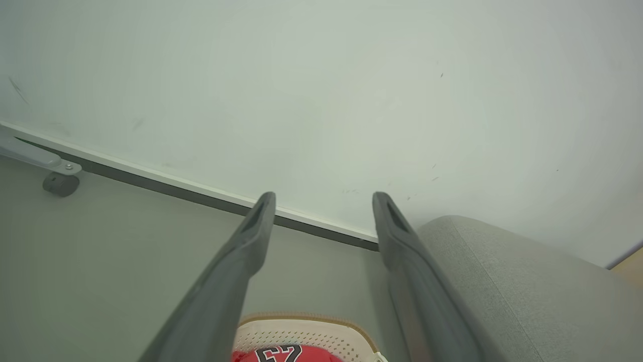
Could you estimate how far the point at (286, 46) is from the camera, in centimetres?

50 cm

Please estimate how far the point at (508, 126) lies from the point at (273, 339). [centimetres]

75 cm

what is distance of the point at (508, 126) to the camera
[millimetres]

639 mm

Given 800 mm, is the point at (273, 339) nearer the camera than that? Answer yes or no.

yes

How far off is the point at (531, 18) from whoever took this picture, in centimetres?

49 cm

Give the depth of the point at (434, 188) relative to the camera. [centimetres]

74 cm

